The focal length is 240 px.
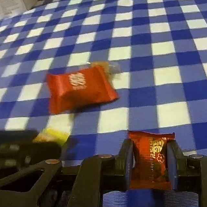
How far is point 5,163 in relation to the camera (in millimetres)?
134

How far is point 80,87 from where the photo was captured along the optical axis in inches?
9.39

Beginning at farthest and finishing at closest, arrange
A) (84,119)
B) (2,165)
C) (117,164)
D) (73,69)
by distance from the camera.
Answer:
(73,69)
(84,119)
(2,165)
(117,164)

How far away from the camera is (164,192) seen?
164 millimetres

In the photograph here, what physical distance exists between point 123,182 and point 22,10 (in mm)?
538

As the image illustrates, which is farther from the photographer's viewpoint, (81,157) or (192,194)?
(81,157)

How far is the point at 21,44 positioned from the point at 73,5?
143 mm

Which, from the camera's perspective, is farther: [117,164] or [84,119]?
[84,119]

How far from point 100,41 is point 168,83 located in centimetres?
13.7

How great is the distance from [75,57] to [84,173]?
0.26 metres

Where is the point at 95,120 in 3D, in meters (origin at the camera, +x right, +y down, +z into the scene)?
(-0.008, 0.016, 0.234)

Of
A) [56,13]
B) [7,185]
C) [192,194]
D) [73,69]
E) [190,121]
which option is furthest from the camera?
[56,13]

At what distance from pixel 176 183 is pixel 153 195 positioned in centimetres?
8.3

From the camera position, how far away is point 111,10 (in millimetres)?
415

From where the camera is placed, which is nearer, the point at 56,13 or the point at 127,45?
the point at 127,45

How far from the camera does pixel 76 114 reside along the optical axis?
245 mm

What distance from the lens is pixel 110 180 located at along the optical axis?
0.09 meters

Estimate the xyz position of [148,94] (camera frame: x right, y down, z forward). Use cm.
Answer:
(4.5, -0.9, 24.1)

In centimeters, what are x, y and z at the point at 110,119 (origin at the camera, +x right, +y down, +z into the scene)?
(0.7, 1.5, 23.0)

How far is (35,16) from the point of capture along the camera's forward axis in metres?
0.48

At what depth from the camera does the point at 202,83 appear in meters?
0.23

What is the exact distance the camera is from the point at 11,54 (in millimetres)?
384
